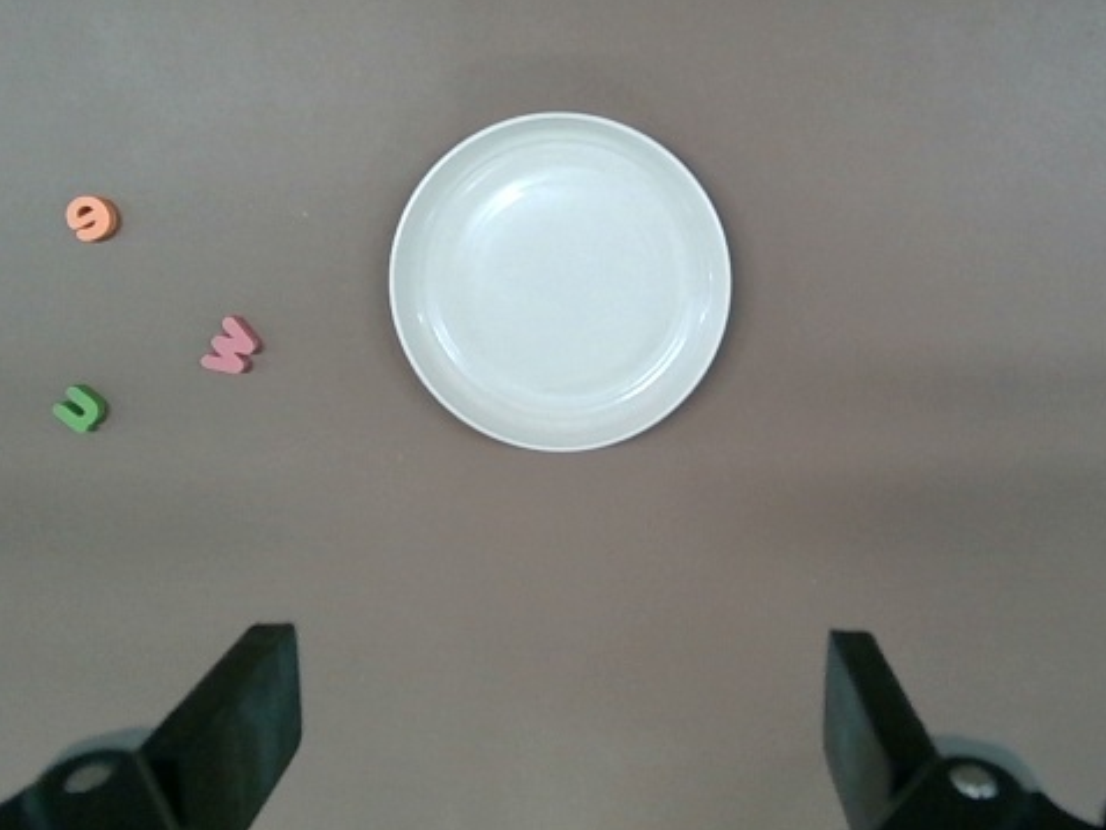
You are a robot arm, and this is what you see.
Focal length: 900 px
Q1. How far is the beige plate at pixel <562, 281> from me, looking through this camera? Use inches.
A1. Approximately 21.3 in.

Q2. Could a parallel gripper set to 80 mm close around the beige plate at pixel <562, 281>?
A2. no

